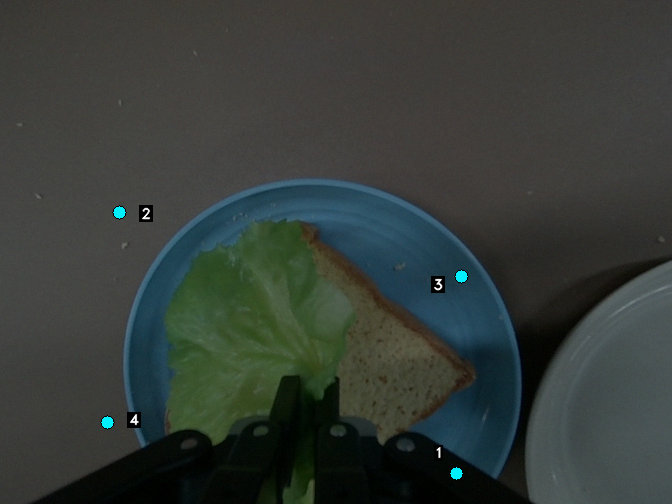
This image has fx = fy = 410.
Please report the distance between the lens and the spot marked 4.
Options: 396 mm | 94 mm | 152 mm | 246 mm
246 mm
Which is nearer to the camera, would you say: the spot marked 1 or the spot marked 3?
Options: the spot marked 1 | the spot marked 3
the spot marked 1
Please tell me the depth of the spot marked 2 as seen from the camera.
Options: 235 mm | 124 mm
235 mm
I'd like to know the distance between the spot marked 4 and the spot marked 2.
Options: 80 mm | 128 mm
128 mm
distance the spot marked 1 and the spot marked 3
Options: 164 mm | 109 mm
109 mm
